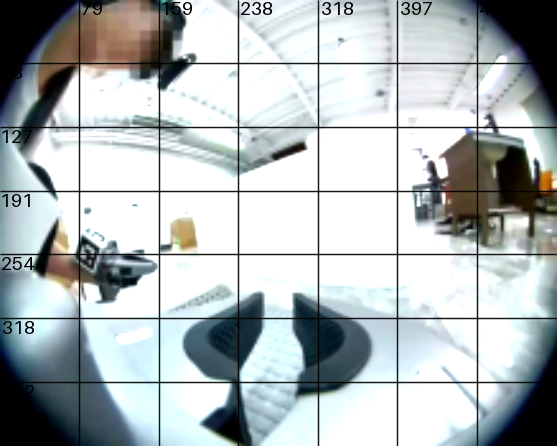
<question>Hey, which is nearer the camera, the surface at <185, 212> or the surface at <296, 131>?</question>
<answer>the surface at <185, 212></answer>
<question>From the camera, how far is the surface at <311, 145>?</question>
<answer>3.61 m</answer>
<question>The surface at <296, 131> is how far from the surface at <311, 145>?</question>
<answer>0.63 m</answer>
